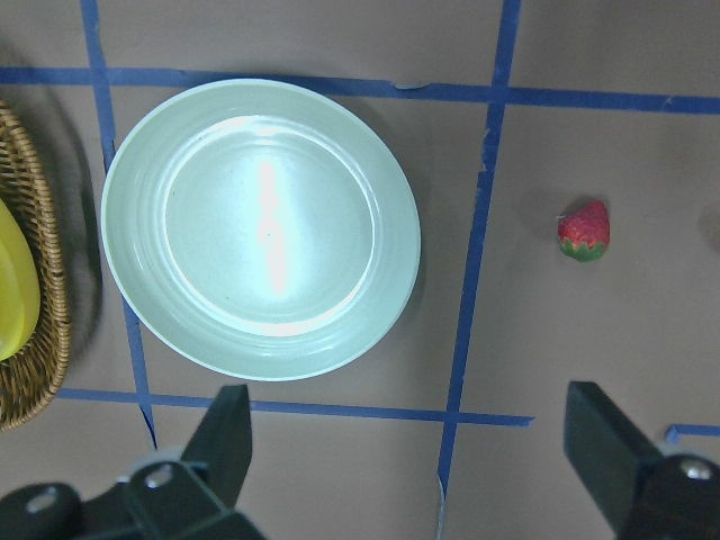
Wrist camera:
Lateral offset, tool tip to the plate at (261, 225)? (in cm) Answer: left: 8.5 centimeters
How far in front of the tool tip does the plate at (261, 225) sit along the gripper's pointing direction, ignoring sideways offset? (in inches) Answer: roughly 7.4 inches
